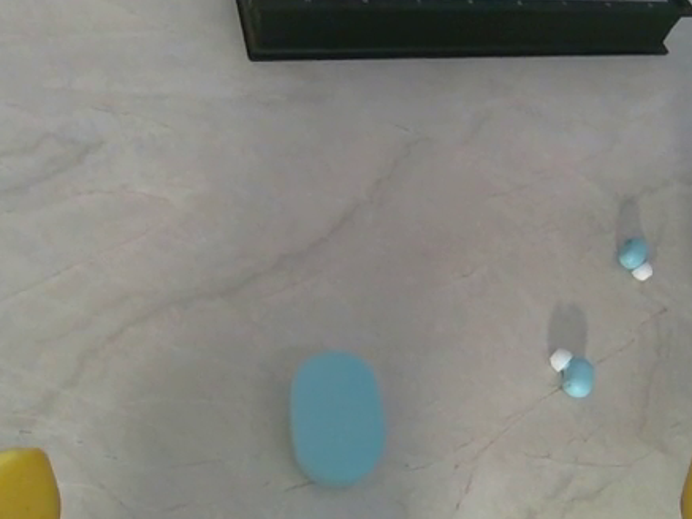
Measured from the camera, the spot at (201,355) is 309 mm away.
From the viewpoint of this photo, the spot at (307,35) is 419 mm away.
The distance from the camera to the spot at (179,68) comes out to 408 mm.
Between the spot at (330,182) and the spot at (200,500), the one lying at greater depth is the spot at (330,182).
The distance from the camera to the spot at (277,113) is 403 mm.
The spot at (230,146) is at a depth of 381 mm.
